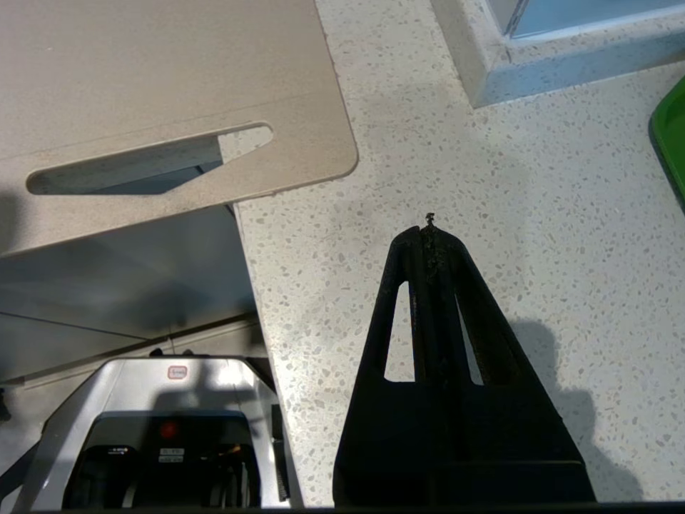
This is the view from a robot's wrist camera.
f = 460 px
Determine the distance from the point at <153, 301> to the point at <194, 200>. Report lengths in cm. Tell me briefly.

The distance of the point at <153, 301> from the point at <194, 200> is about 53.4 cm.

Determine the distance from the point at <359, 68> to the point at <166, 165>. Report lengths in cm. Tell me briefly.

The distance of the point at <359, 68> from the point at <166, 165> is about 14.7 cm.

Determine the distance from the point at <190, 200> to the point at <641, 47>. Report lengths in cm. Tell me briefly.

The distance of the point at <190, 200> from the point at <641, 47> is about 32.5 cm.

